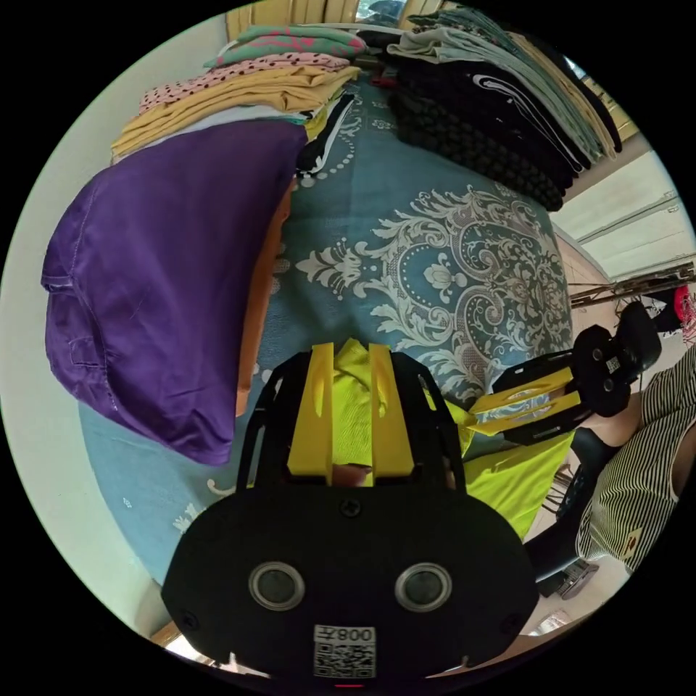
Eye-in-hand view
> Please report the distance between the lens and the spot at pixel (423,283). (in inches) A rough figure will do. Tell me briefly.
Roughly 10 inches from the viewpoint.
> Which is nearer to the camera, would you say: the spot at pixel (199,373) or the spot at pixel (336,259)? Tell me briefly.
Closer: the spot at pixel (199,373)
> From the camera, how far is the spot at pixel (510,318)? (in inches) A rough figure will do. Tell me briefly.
Maybe 10 inches.
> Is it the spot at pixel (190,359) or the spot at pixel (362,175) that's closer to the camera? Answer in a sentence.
That would be the spot at pixel (190,359).
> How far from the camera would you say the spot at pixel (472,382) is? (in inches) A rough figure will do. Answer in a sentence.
Its depth is about 10 inches.
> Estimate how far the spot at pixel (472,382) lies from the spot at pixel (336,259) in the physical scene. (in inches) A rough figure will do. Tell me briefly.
Roughly 9 inches in a straight line.
